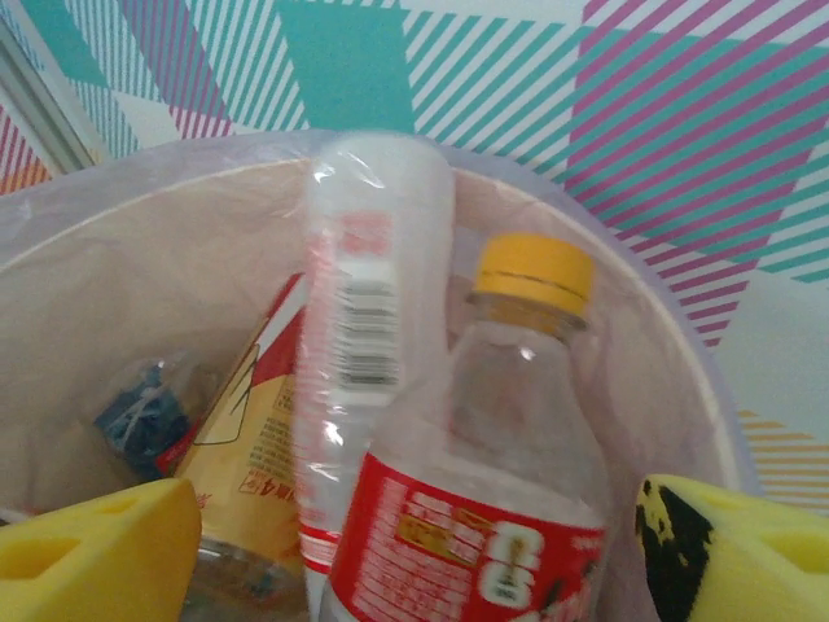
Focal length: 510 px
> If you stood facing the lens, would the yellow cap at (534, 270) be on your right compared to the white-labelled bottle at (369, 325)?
no
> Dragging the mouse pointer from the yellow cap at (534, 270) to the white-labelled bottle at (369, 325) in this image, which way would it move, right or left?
left
